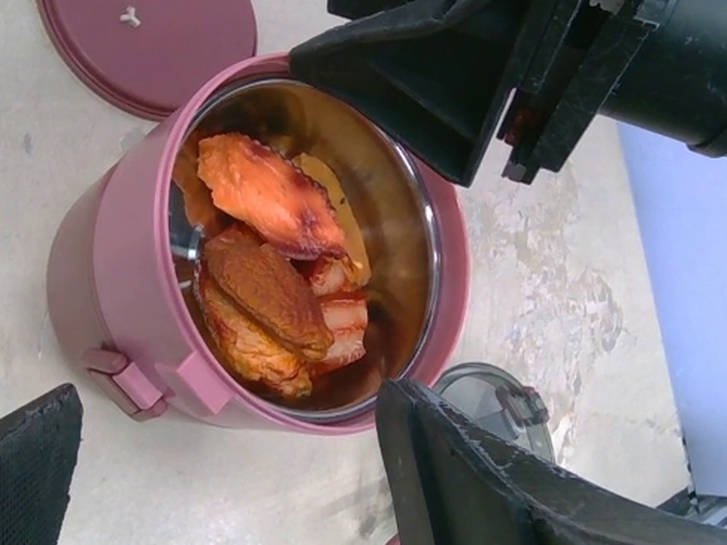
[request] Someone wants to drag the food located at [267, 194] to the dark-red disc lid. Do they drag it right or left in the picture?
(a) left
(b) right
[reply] a
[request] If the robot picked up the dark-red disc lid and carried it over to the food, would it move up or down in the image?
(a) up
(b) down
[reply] b
